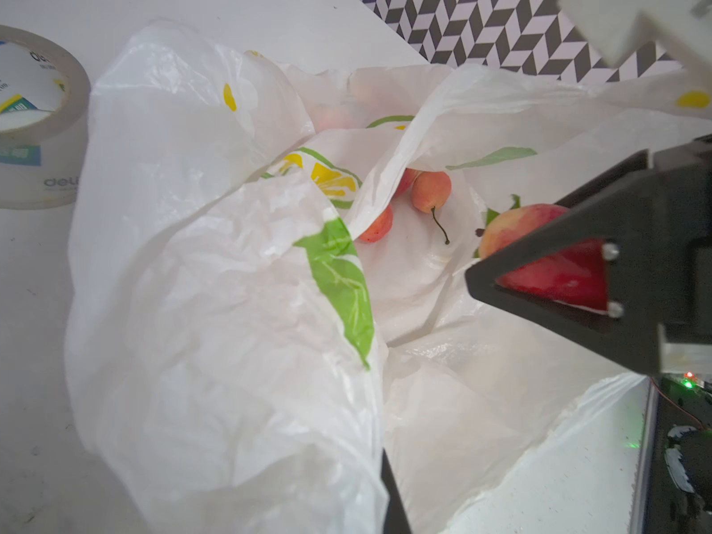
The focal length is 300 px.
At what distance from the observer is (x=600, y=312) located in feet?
0.40

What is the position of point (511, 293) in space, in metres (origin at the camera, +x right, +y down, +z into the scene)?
(0.075, 0.012, 0.142)

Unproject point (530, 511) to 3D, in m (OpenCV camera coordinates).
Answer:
(0.138, 0.182, 0.222)

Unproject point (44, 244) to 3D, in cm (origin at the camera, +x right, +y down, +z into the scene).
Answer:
(-21.0, -1.3, 20.4)

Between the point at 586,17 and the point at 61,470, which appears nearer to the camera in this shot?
the point at 586,17

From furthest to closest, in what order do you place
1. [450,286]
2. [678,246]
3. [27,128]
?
[450,286]
[27,128]
[678,246]

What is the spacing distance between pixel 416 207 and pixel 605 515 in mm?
309

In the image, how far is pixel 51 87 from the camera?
0.748 ft

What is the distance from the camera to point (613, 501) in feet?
0.81

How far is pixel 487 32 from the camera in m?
0.46

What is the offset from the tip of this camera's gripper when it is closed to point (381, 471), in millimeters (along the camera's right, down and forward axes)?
(6, -7, -14)

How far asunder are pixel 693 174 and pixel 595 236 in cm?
2.7

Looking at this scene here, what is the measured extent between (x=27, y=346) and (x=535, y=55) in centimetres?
60.9

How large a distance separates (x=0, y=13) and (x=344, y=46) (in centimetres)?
33.1

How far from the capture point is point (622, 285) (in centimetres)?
10.2

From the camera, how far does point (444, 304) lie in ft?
0.92

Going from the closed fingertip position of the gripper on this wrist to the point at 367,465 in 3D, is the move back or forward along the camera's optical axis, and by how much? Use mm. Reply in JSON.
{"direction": "back", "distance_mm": 20}

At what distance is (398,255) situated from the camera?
290mm

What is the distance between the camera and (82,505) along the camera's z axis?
0.499 feet

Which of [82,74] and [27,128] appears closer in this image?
[27,128]

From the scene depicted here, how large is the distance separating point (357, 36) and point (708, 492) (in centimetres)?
61.4

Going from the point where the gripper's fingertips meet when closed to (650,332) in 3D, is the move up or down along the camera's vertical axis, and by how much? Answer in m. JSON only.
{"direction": "up", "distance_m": 0.037}

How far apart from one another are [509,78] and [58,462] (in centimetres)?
31.5

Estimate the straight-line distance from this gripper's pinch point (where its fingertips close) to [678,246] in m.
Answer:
0.12

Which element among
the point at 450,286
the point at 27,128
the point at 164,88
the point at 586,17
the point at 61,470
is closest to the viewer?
the point at 586,17

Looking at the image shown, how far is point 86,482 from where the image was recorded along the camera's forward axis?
15.7cm

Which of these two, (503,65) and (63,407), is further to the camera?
(503,65)
